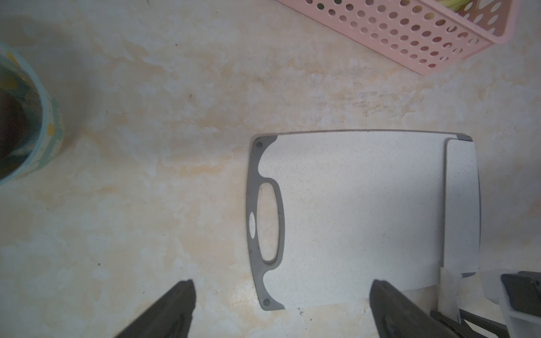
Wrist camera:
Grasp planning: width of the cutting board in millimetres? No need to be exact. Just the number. 206
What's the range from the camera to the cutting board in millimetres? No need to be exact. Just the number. 246
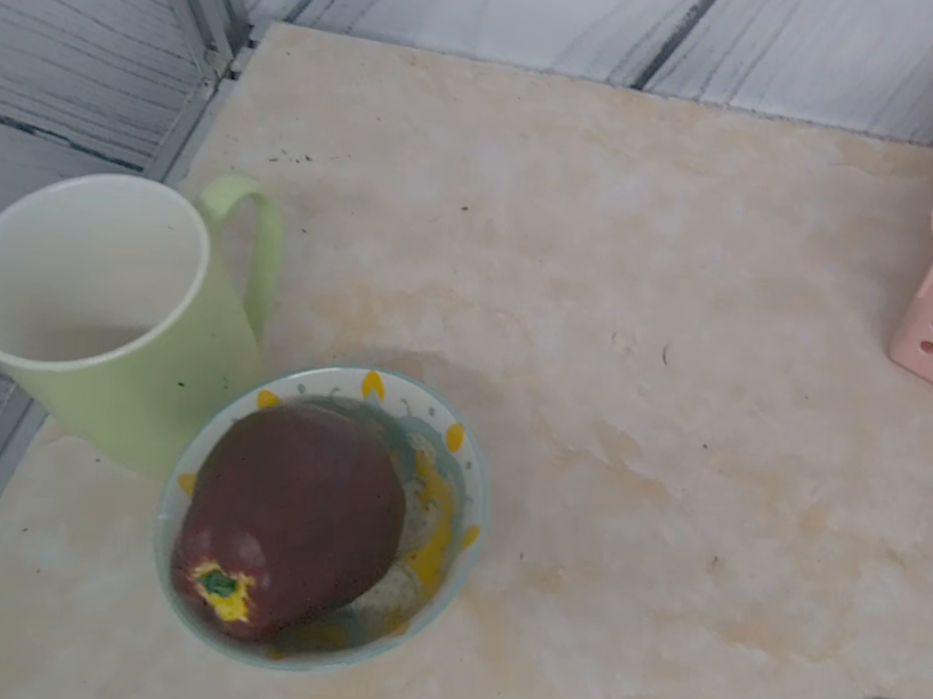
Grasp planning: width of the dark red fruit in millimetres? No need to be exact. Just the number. 75
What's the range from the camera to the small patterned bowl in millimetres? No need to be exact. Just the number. 298
